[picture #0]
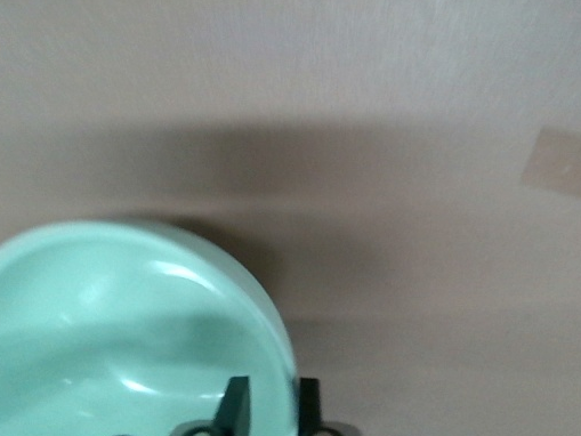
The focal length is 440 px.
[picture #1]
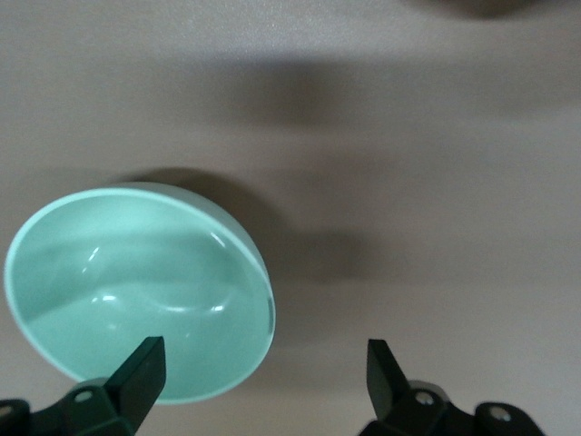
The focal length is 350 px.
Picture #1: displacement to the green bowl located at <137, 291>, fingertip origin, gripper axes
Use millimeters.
87 mm left; 7 mm up; 60 mm forward
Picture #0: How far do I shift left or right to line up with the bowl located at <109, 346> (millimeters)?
81 mm left
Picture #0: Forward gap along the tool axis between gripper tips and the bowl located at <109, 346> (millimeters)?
roughly 45 mm
